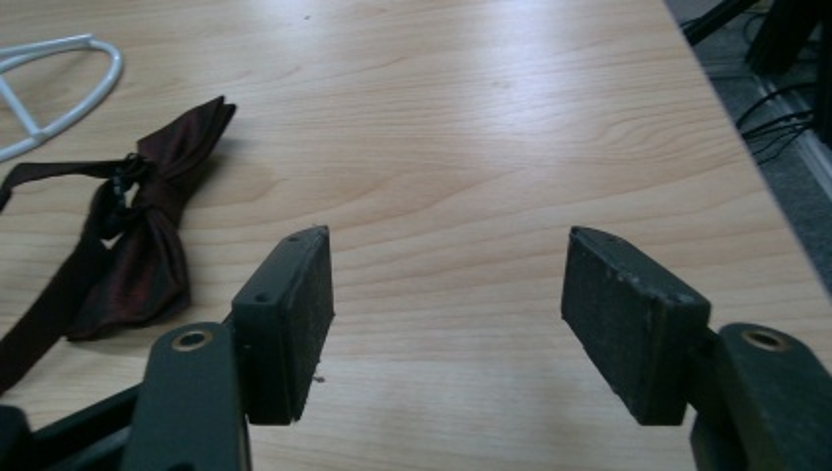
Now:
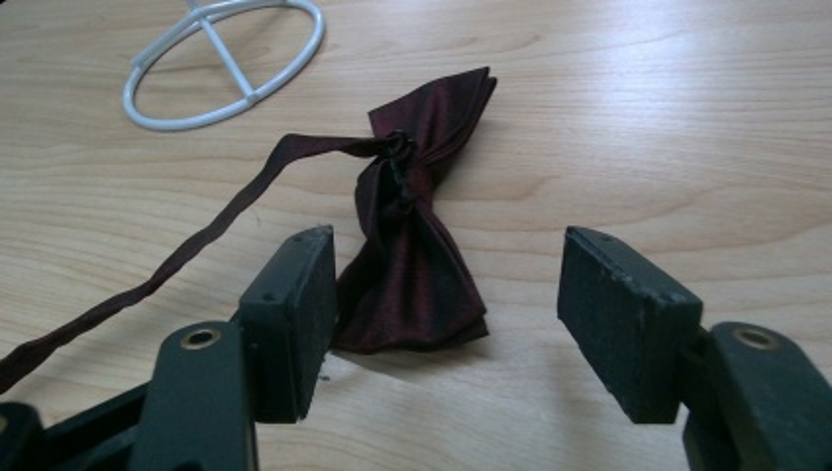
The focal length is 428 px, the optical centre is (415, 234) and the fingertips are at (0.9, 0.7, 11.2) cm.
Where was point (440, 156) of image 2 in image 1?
[178, 171]
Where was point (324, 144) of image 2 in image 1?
[53, 168]
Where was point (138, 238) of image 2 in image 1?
out of view
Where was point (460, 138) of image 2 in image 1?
[197, 156]
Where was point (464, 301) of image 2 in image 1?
[171, 284]
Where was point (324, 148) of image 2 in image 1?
[53, 172]
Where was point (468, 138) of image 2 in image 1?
[207, 155]
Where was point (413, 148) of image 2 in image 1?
[150, 166]
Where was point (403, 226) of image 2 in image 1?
[135, 230]
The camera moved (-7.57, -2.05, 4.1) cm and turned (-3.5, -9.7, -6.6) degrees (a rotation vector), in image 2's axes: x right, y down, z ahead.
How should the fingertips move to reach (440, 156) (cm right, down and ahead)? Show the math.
Same point in image 1: (178, 171)
Lens distortion: small
Without the rotation = (178, 171) rotated by (3.5, 9.7, 6.6) degrees = (272, 128)
Disparity in x = 272 - 440 = -168 px
Pixels from centre = 272 - 415 = -143 px
Depth = (focal length * move right - pixels from centre * move ahead) / disparity = (428 * (-7.57) - (-143) * 4.1) / (-168) = (-3239.96 - (-586.3)) / (-168) = -2653.66 / (-168) = 15.8 cm
Right of the camera = (x - centre x) * depth / focal length = (440 - 415) * 15.8 / 428 = 0.9 cm
Down from the camera = (y - centre y) * depth / focal length = (156 - 234) * 15.8 / 428 = -2.9 cm
Offset = (right, down, depth) - fingertips = (0.9, -2.9, 15.8) - (0.9, 0.7, 11.2) = (0.0, -3.6, 4.6) cm
Would the fingertips close on that exact spot? no
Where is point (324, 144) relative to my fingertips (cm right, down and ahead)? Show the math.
Same point in image 1: (53, 168)
Lens distortion: small
Without the rotation = (53, 168) rotated by (3.5, 9.7, 6.6) degrees = (169, 117)
Disparity in x = 169 - 324 = -155 px
Pixels from centre = 169 - 415 = -246 px
Depth = (focal length * move right - pixels from centre * move ahead) / disparity = (428 * (-7.57) - (-246) * 4.1) / (-155) = (-3239.96 - (-1008.6)) / (-155) = -2231.36 / (-155) = 14.4 cm
Right of the camera = (x - centre x) * depth / focal length = (324 - 415) * 14.4 / 428 = -3.1 cm
Down from the camera = (y - centre y) * depth / focal length = (144 - 234) * 14.4 / 428 = -3.0 cm
Offset = (right, down, depth) - fingertips = (-3.1, -3.0, 14.4) - (0.9, 0.7, 11.2) = (-4.0, -3.7, 3.2) cm
Would the fingertips close on that exact spot? no
